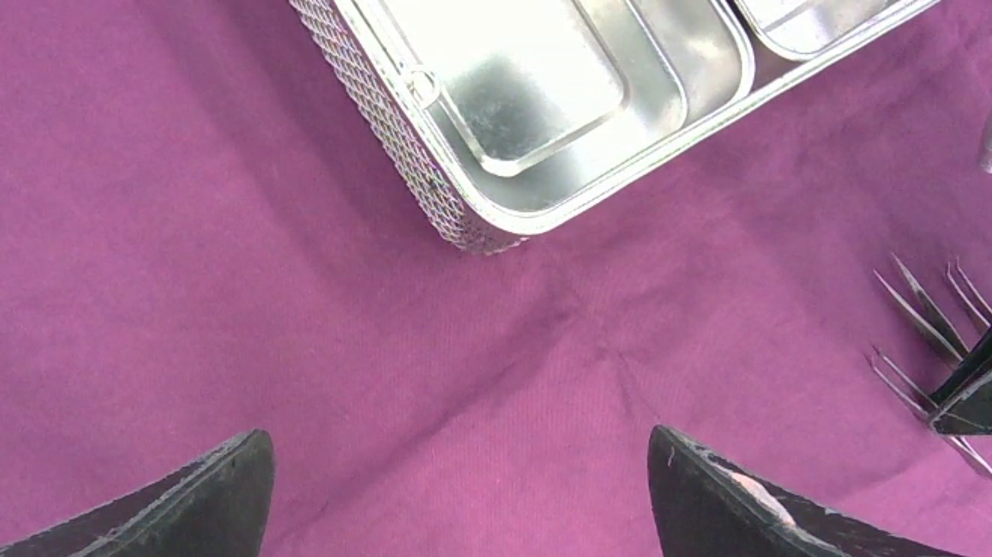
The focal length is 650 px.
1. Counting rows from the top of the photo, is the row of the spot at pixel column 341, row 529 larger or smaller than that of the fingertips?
larger
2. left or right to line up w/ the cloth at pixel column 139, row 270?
left
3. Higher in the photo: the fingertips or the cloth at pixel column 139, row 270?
the cloth at pixel column 139, row 270
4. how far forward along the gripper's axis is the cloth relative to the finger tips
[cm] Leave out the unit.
12.5
